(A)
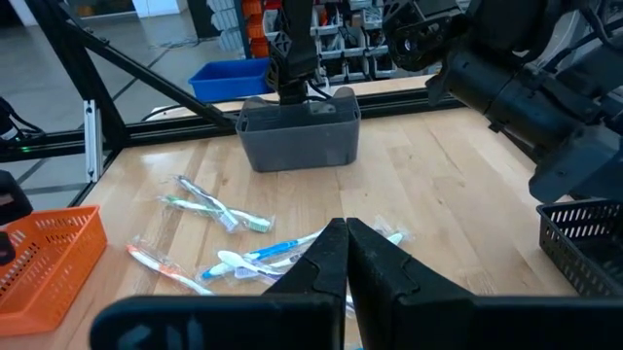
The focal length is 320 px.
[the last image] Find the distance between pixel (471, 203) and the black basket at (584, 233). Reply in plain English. Estimated: 11.9 centimetres.
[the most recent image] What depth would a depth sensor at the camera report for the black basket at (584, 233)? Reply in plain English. Roughly 34.8 centimetres from the viewpoint.
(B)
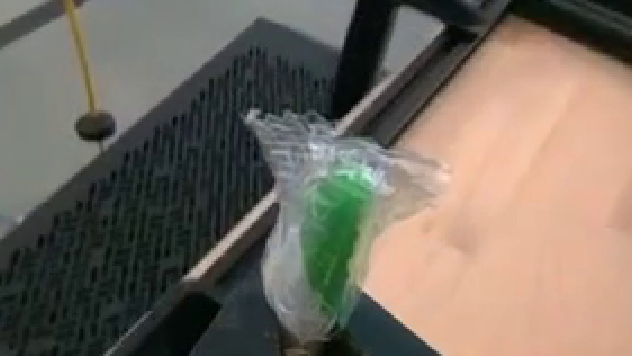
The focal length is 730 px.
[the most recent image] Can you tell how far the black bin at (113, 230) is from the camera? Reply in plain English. The camera is 69.0 centimetres from the black bin at (113, 230).
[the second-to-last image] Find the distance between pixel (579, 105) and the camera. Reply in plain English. 23.4 centimetres.
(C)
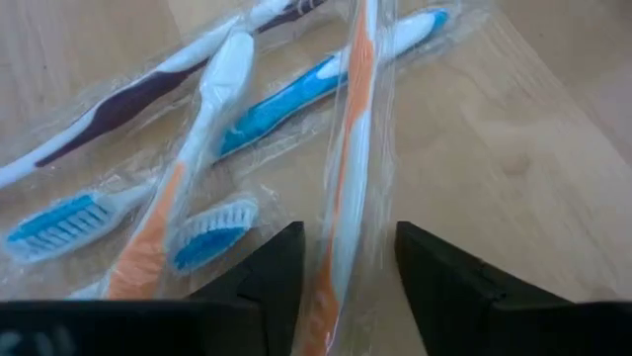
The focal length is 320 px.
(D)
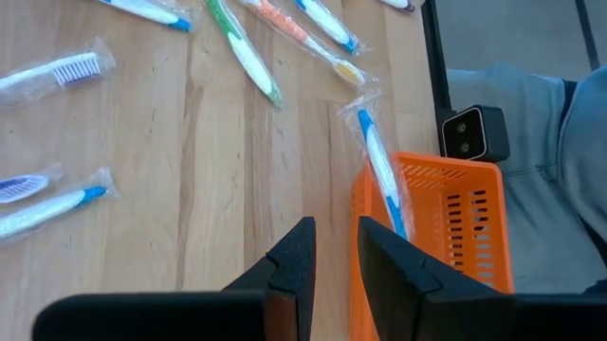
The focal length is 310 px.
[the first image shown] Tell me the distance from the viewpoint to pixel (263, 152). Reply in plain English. The camera is 49.3 centimetres from pixel (263, 152).
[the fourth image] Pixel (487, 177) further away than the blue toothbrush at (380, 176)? yes
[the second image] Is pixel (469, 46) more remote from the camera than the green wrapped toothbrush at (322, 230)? yes
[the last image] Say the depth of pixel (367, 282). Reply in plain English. Pixel (367, 282) sits about 9.3 centimetres away.
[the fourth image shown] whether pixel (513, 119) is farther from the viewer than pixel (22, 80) yes
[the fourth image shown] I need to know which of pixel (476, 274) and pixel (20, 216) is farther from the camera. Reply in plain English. I think pixel (476, 274).
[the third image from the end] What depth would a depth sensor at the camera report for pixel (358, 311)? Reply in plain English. The depth is 9.5 centimetres.
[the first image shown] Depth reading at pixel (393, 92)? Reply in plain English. Roughly 67.8 centimetres.
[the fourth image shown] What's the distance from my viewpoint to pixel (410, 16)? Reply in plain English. Looks like 31.8 centimetres.
